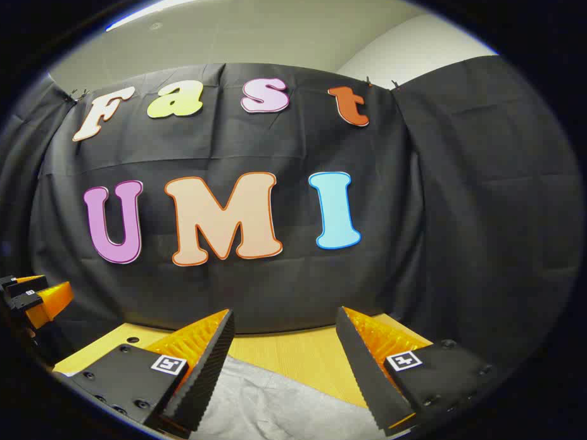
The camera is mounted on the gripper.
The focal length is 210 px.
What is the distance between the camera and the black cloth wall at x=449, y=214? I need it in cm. About 73.9 cm.
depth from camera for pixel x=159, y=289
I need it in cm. About 58.4 cm.
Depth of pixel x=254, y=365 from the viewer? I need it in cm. About 46.3 cm.
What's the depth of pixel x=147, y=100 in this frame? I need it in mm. About 559 mm.
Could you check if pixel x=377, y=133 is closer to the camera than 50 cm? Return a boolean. False
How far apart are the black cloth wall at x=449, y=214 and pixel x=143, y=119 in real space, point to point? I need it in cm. About 140.1 cm.
